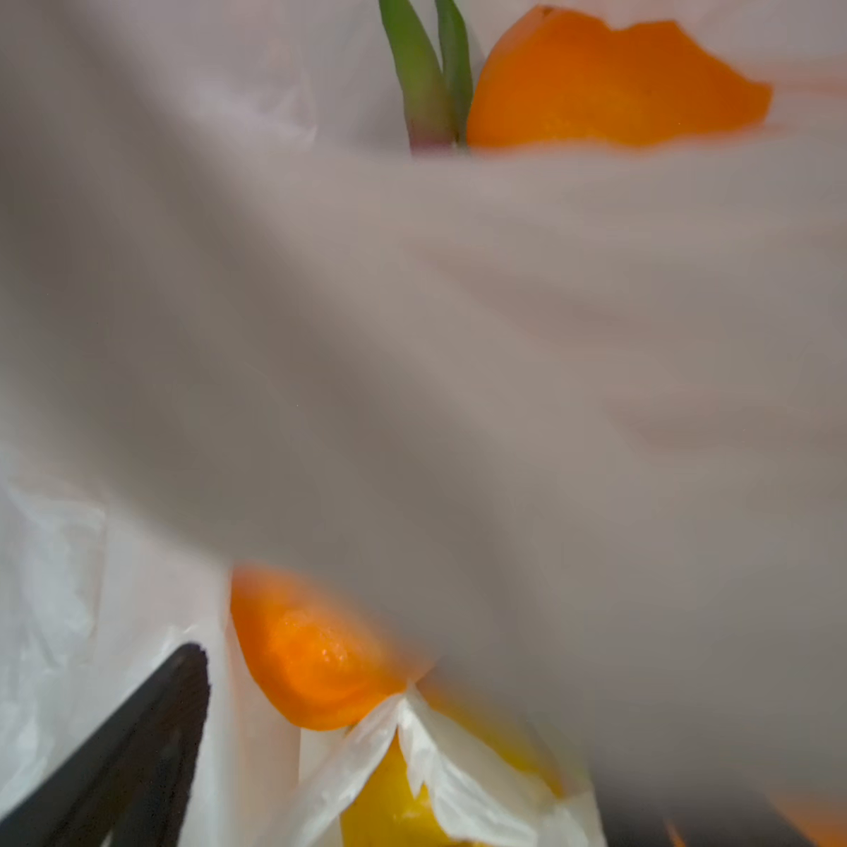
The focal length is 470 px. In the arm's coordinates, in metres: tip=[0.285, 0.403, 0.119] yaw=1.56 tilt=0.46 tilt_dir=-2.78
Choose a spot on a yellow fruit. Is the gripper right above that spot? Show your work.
Yellow fruit: at (385, 814)
Going straight down, the gripper lands at: (425, 520)
Error right in the picture ≈ -0.006 m
Error up in the picture ≈ -0.065 m
Picture right, in the arm's axes = (cos(yaw), sin(yaw)) = (cos(1.56), sin(1.56)) = (0.011, 1.000)
Picture up, in the arm's axes = (-sin(yaw), cos(yaw)) = (-1.000, 0.011)
Move = error right · picture right + error up · picture up = -0.006 · (0.011, 1.000) + (-0.065) · (-1.000, 0.011) = (0.065, -0.007) m
Target = tip + move = (0.285, 0.403) + (0.065, -0.007) = (0.350, 0.396) m
Distance to move = √(0.065² + (-0.007)²) = 0.065 m
Lined up (within 0.02 m)? 0.065 ≥ 0.02, so no
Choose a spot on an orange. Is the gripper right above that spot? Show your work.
Orange: at (312, 659)
Going straight down, the gripper lands at: (425, 520)
Error right in the picture ≈ -0.029 m
Error up in the picture ≈ -0.024 m
Picture right, in the arm's axes = (cos(yaw), sin(yaw)) = (cos(1.56), sin(1.56)) = (0.011, 1.000)
Picture up, in the arm's axes = (-sin(yaw), cos(yaw)) = (-1.000, 0.011)
Move = error right · picture right + error up · picture up = -0.029 · (0.011, 1.000) + (-0.024) · (-1.000, 0.011) = (0.024, -0.029) m
Target = tip + move = (0.285, 0.403) + (0.024, -0.029) = (0.309, 0.374) m
Distance to move = √(0.024² + (-0.029)²) = 0.038 m
Lined up (within 0.02 m)? 0.038 ≥ 0.02, so no
